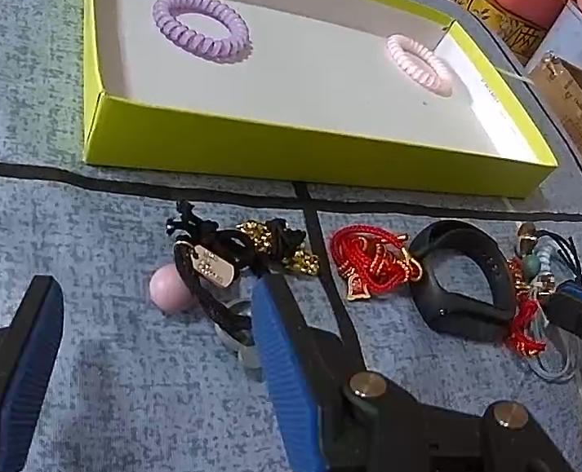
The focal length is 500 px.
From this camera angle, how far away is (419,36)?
1.170 feet

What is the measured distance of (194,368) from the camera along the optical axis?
0.15 meters

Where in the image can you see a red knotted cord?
[371,258]

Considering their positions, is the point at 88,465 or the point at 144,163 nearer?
the point at 88,465

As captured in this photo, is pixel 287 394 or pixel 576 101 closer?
pixel 287 394

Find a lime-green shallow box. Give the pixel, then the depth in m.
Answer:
(294, 148), 0.192 m

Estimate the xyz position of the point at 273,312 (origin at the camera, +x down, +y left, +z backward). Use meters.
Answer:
(0.017, 0.003, -0.109)

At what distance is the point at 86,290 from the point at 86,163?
2.01 inches

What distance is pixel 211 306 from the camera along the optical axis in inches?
5.88

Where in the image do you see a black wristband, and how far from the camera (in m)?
(461,279), 0.234 m

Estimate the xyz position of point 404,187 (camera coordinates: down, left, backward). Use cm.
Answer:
(-2.2, -5.6, -24.3)

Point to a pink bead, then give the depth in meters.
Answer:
(169, 288), 0.150 meters

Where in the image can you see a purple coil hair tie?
[202, 26]

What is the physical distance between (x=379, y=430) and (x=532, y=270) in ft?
0.73

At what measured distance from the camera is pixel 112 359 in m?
0.14

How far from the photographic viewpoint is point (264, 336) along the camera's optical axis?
11.3cm

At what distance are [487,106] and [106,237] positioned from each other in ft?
0.94

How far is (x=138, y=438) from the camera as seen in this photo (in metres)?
0.13

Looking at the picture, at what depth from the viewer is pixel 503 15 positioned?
102.6 cm

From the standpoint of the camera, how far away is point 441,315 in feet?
0.66

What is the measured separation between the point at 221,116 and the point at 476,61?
25.5 cm

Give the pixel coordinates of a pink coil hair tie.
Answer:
(420,64)

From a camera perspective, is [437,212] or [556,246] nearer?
[437,212]
